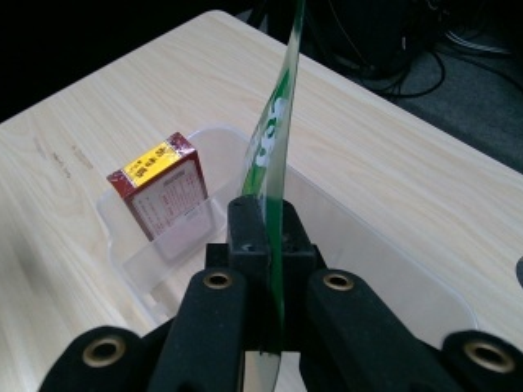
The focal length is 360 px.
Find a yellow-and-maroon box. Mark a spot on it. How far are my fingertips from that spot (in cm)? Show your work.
Where the fingertips would meet: pixel (250, 216), depth ≈ 11.2 cm
Yellow-and-maroon box: pixel (157, 183), depth ≈ 23.9 cm
Forward = object depth - fingertip depth = 23.9 - 11.2 = 12.7 cm
Right of the fingertips ≈ -5.2 cm
Down from the fingertips ≈ -1.5 cm
Distance = sqrt(forward^2 + right^2 + down^2) = sqrt(12.7^2 + (-5.2)^2 + (-1.5)^2) = 13.8 cm
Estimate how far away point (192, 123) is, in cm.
43.4
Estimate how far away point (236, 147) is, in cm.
30.5
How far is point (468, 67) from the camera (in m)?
1.341
